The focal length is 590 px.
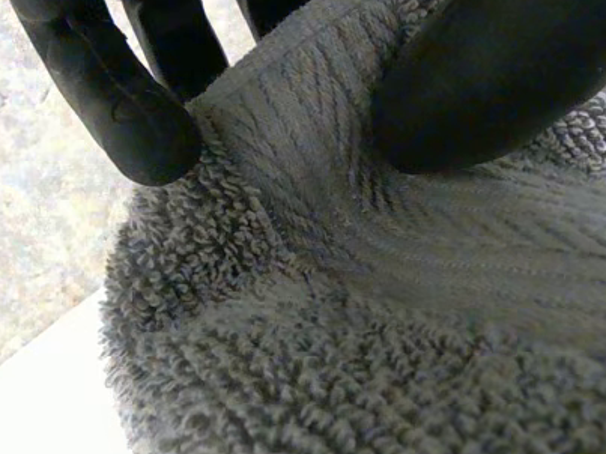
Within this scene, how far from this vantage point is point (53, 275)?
0.492m

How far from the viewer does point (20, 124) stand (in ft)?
1.523

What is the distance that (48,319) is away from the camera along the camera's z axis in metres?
0.496

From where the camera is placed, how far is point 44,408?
1.152 ft

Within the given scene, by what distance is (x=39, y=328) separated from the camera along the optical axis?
495mm

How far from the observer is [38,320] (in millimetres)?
494
